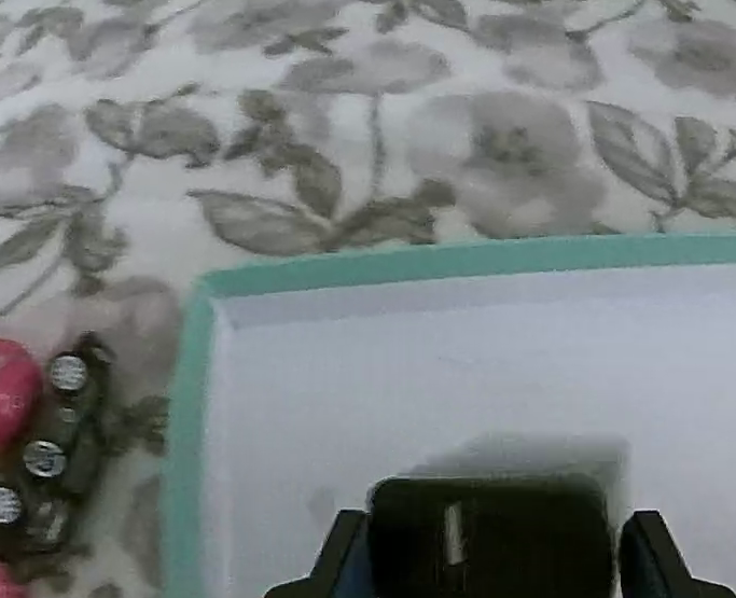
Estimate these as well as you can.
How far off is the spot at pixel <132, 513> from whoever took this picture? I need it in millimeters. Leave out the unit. 185
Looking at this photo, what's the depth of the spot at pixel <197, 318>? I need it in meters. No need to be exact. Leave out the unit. 0.18
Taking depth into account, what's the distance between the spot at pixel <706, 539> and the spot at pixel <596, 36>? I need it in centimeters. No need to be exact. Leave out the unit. 22
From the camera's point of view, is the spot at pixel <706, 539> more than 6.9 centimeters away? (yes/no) Yes.
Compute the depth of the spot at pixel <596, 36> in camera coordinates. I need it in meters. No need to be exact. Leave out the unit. 0.27
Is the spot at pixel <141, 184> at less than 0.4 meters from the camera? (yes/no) Yes.
